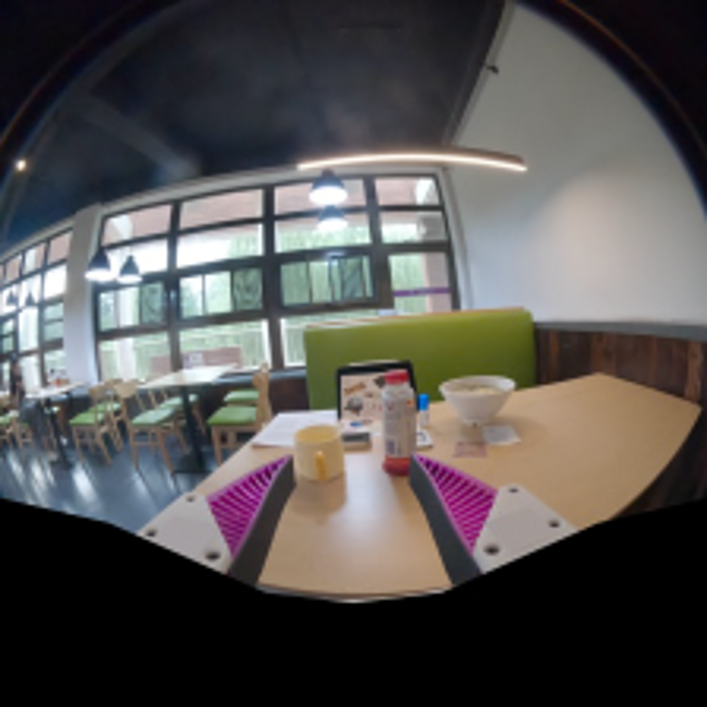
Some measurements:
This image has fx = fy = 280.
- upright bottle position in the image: (399, 421)
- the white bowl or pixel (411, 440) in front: pixel (411, 440)
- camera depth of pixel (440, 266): 293.7 cm
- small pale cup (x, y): (320, 452)
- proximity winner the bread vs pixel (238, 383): not in this picture
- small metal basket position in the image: small metal basket not visible
